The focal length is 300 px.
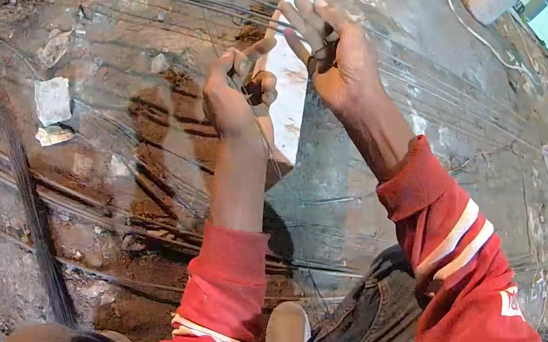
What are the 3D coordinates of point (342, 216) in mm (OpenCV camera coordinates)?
(184, 128, 803)

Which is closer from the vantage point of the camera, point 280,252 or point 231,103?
point 231,103

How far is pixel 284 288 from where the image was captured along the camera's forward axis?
66.5cm

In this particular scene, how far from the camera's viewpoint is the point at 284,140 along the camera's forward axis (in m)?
0.57

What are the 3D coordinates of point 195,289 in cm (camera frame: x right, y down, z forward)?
(-8.8, 13.8, 31.8)

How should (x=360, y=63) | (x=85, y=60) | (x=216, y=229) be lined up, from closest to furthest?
(x=360, y=63)
(x=216, y=229)
(x=85, y=60)

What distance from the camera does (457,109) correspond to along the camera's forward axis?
128.6 cm

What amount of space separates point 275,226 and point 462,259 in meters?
0.51

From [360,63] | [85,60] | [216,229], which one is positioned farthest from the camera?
[85,60]

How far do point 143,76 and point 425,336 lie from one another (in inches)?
32.03

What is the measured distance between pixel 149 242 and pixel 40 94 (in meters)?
0.45

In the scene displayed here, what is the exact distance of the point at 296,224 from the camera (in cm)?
74.6

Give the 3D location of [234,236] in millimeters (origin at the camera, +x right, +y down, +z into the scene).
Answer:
(-42, 71, 318)

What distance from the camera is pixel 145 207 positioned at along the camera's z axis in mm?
625

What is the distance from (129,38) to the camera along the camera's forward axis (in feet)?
2.44

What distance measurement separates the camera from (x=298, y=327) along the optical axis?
609 millimetres

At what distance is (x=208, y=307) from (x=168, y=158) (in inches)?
18.23

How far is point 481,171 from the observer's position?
116.8cm

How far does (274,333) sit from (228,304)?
1.189ft

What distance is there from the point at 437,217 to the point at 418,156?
0.07m

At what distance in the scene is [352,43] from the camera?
27.6 cm

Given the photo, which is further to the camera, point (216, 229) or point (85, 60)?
point (85, 60)

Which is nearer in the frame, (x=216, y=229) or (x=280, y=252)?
(x=216, y=229)
